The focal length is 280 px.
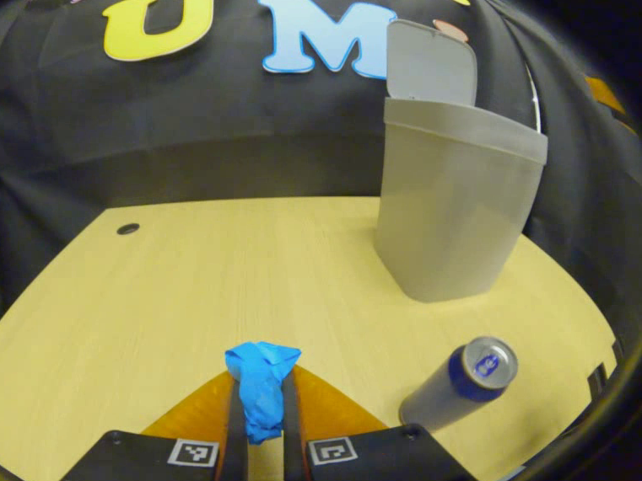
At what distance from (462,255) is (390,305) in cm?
12.4

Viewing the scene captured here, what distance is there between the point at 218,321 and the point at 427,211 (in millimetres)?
297

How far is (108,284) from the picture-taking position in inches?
12.81

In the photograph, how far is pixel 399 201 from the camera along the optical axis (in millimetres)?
370

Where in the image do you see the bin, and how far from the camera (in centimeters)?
(450,202), 27.8 centimeters

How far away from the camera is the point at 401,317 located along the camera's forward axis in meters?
0.333

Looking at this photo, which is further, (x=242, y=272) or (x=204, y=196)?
(x=204, y=196)

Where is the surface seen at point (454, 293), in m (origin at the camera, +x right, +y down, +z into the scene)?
(0.201, 0.084, 0.359)

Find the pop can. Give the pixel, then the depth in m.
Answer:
(459, 383), 0.147 m

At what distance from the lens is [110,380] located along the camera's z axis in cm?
18.7

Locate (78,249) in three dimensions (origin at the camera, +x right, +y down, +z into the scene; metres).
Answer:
(-0.506, 0.018, 0.402)

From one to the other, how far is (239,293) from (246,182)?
15.23 inches

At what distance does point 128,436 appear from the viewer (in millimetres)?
47

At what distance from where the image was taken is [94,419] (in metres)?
0.135

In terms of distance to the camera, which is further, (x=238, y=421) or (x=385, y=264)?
(x=385, y=264)

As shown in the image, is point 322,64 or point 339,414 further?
point 322,64

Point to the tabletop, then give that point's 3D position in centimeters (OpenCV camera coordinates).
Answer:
[192,296], at (-17.3, 8.8, 33.2)

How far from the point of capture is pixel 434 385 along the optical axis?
173mm

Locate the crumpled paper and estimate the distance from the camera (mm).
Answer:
(261,387), 105 mm

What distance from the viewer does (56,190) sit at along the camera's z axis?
0.469 metres

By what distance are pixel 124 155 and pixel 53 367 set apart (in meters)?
0.568
